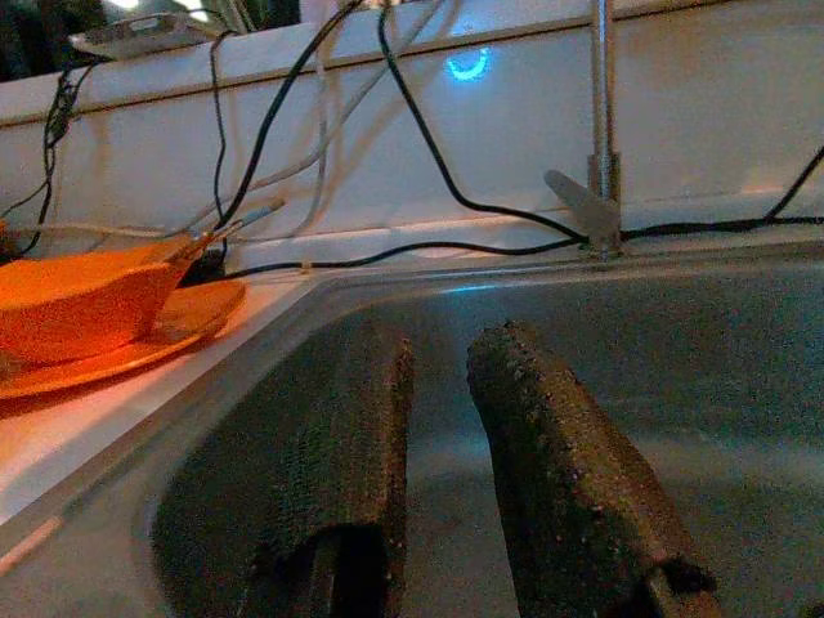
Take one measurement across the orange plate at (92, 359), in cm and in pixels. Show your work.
Actual span ≈ 17.5 cm
Endpoints: (11, 398), (243, 289)
Span in pixels = √((243 − 11)² + (398 − 289)²) = 256 px
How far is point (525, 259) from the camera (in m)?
0.468
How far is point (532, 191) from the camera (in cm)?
48.0
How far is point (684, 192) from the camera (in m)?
0.463
